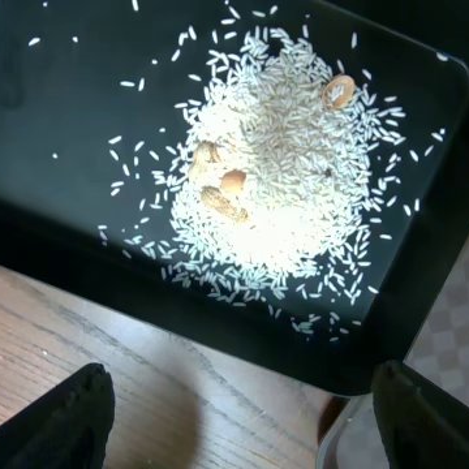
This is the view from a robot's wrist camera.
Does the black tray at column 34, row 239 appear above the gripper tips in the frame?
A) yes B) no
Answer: A
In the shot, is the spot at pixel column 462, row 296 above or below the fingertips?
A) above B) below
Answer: A
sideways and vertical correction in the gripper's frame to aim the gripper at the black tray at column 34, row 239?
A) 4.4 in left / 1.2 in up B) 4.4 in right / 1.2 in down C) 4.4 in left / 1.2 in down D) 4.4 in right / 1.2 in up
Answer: C
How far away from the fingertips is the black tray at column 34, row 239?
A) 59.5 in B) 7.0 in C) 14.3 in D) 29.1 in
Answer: B
